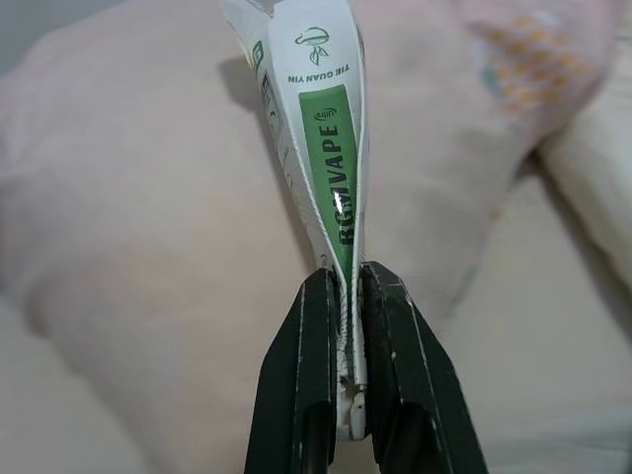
the flat green-and-white packet at pixel (326,148)-to-point (580,363) depth gap: 7.8 cm
point (37,128) z distance from camera: 19.0 cm
more remote of point (366,318) and point (193,228): point (193,228)
point (375,430) depth estimate: 7.7 cm
